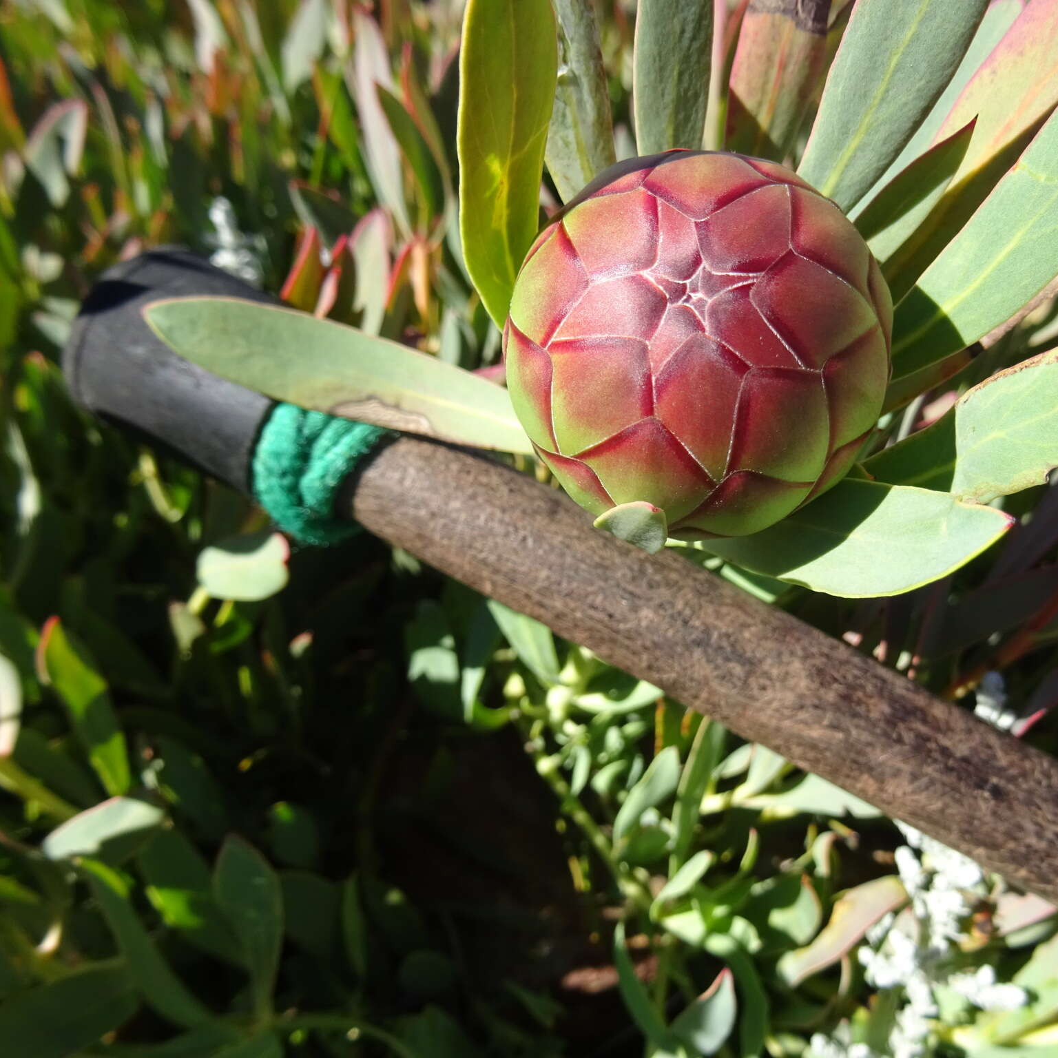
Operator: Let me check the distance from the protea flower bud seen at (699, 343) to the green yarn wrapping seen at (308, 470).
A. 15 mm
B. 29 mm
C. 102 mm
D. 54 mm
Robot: C
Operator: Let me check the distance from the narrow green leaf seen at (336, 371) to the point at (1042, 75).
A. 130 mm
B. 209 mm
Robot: A
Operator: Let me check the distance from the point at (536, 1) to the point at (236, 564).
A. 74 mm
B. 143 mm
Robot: B
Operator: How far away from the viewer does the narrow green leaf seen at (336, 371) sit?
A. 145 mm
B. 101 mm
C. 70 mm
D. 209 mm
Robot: D
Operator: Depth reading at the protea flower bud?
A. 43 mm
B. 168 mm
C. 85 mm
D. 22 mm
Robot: B
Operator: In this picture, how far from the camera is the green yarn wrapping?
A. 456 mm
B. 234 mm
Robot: B
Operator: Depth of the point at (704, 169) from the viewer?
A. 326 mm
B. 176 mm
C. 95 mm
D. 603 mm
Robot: B
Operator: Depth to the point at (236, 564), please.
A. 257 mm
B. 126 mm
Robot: A
